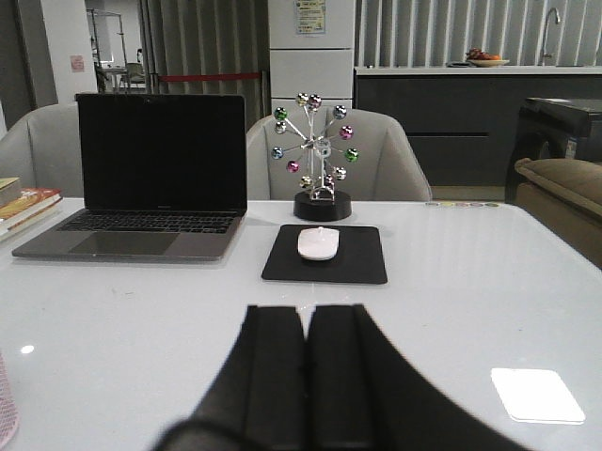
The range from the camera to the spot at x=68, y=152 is 1212 mm.
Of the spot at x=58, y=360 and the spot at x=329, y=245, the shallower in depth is the spot at x=58, y=360.
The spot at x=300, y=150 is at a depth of 1010 mm.
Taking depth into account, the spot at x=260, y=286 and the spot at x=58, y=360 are 233 mm apart.
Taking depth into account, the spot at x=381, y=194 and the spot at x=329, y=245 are 401 mm apart.
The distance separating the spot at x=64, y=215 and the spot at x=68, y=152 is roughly 451 mm.
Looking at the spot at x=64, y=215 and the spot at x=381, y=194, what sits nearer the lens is the spot at x=64, y=215.
